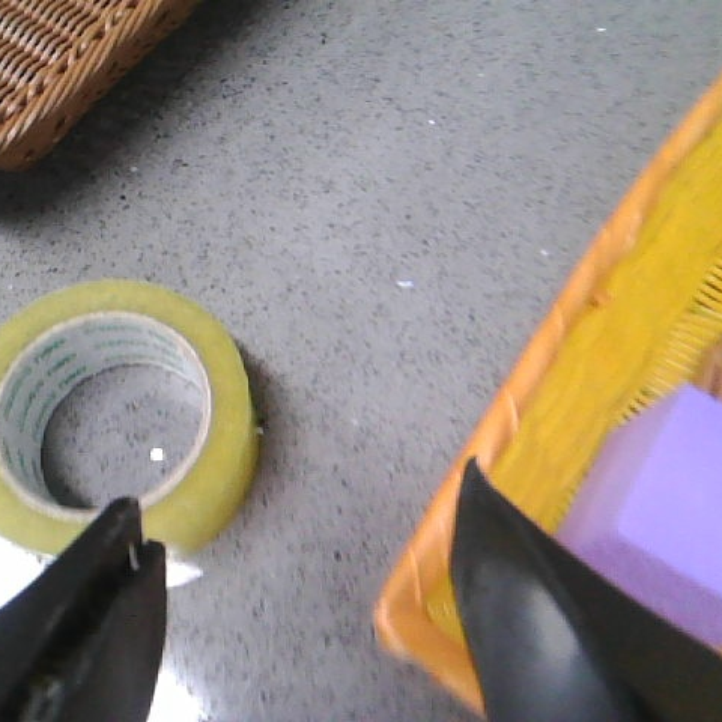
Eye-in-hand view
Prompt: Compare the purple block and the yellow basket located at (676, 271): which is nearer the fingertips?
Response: the purple block

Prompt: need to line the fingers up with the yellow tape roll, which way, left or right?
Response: left

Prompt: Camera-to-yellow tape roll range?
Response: roughly 295 mm

